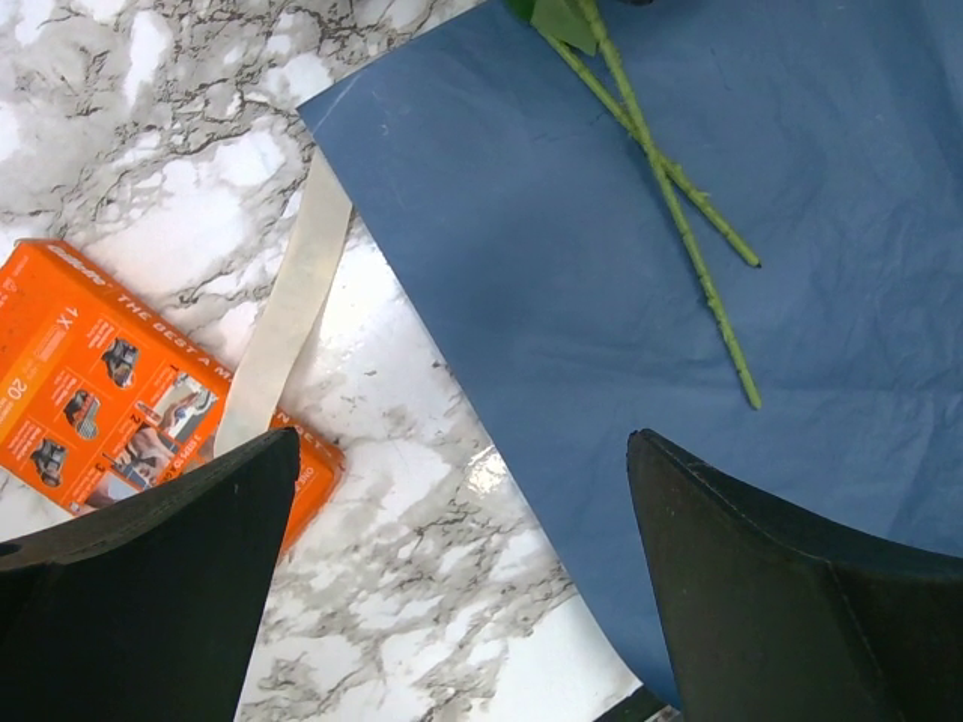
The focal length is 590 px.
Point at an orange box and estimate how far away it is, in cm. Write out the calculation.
Position in the image: (112, 402)
Opposite edges: (20, 476), (146, 308)
Size in the image = √((146 - 20)² + (476 - 308)²) = 210 px
True size ≈ 10.3 cm
Depth = focal length × true size / size in the image = 590 × 10.3 / 210 = 28.9 cm
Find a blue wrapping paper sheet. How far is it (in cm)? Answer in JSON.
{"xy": [509, 203], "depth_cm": 27.8}
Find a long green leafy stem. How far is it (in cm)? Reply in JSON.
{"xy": [629, 116], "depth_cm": 27.0}
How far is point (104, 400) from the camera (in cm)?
27.3
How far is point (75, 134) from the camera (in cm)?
27.2
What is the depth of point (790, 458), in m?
0.310
